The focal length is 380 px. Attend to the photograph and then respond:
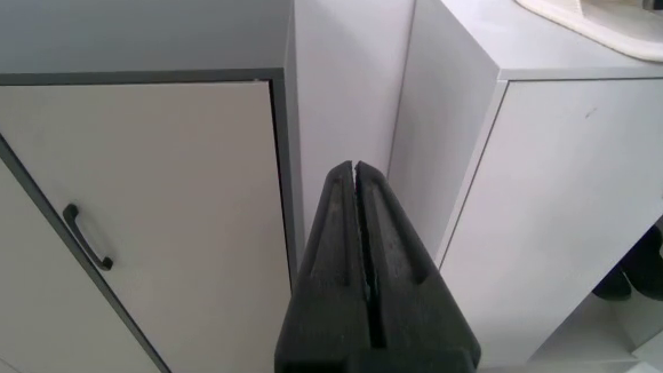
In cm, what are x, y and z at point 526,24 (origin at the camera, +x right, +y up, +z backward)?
(19.6, 16.3, -37.6)

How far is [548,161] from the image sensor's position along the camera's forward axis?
0.378m

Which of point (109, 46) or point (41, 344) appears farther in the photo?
point (41, 344)

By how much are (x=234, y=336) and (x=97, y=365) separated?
272 mm

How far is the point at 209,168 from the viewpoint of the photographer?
368 mm

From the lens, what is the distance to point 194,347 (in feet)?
1.972

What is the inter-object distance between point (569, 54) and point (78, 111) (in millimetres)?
440

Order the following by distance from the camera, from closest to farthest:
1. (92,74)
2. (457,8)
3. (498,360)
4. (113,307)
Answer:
(92,74) → (457,8) → (113,307) → (498,360)

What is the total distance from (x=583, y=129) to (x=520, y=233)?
14.8 centimetres

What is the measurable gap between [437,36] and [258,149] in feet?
0.864

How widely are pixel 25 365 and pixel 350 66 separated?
0.748 meters

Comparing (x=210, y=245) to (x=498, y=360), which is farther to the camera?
(x=498, y=360)

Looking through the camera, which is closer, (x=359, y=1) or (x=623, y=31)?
(x=623, y=31)

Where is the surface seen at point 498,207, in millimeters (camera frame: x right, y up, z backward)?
(187, -24, -419)

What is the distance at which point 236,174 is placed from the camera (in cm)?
37.5

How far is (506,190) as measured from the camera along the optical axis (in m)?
0.402

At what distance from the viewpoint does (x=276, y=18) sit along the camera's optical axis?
411 mm

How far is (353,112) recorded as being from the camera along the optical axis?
0.646 meters

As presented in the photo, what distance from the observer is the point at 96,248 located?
43.5 centimetres

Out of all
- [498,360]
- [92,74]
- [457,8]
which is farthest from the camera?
[498,360]

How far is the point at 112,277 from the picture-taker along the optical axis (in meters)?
0.471

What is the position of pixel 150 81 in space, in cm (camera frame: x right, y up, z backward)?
(-15.6, 9.0, -31.6)

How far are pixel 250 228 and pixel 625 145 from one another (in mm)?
400
